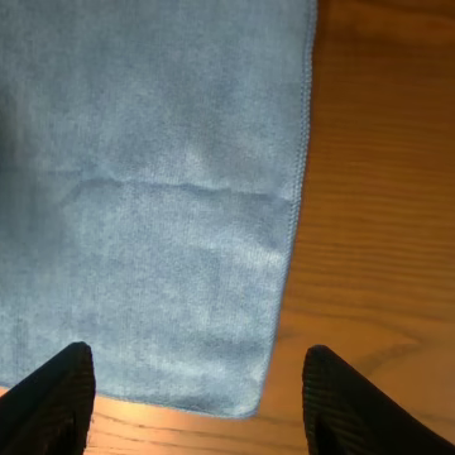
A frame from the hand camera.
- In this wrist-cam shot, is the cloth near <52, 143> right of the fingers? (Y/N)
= N
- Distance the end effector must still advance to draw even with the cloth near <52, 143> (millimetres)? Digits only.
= 171
